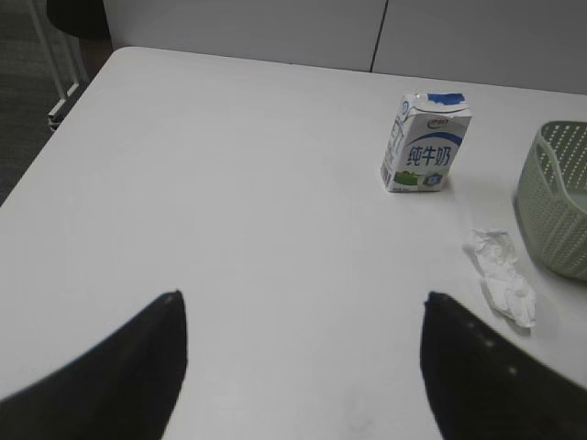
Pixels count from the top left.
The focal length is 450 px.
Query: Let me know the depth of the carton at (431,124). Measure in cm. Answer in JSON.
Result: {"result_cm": 45.6}
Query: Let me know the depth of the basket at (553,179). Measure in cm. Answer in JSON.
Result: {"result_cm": 44.2}
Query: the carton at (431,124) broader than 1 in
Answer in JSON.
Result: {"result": true}
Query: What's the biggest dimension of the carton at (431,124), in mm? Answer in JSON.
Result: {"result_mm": 113}
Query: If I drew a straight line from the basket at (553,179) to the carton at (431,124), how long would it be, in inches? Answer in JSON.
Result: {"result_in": 5.0}
